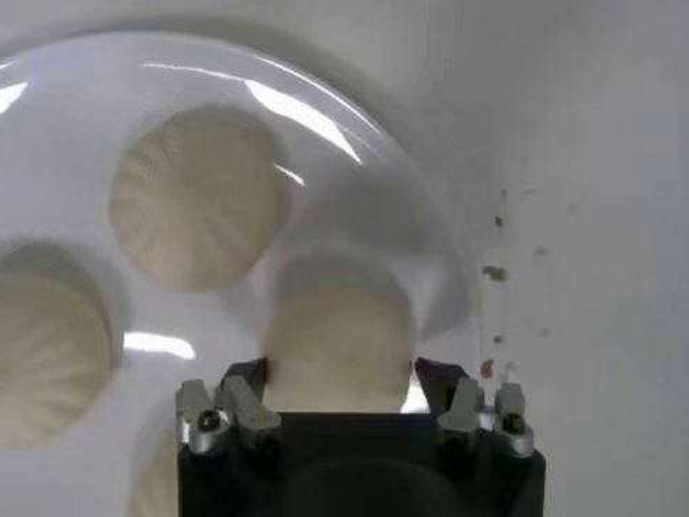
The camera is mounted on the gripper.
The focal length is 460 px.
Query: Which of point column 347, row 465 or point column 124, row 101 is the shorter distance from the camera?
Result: point column 347, row 465
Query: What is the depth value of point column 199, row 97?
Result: around 8.7 in
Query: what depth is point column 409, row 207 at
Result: around 9.7 in
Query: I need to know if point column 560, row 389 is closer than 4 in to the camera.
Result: no
